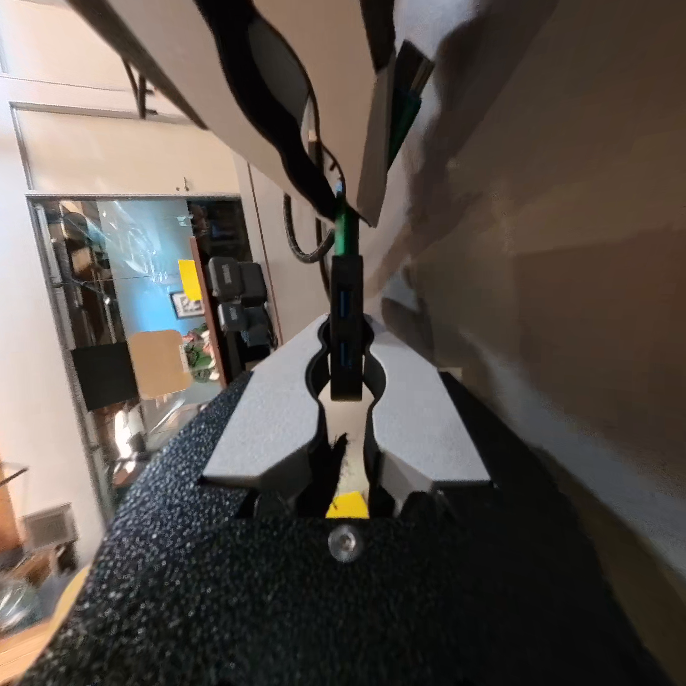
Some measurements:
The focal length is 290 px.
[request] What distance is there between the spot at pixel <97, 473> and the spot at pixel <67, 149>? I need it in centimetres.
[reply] 360.6cm
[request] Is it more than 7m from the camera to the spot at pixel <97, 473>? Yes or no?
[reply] no
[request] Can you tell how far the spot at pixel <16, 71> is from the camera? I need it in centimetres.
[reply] 301.3cm
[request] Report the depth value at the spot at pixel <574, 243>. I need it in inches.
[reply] 2.9in
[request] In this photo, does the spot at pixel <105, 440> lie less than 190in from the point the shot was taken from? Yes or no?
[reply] yes
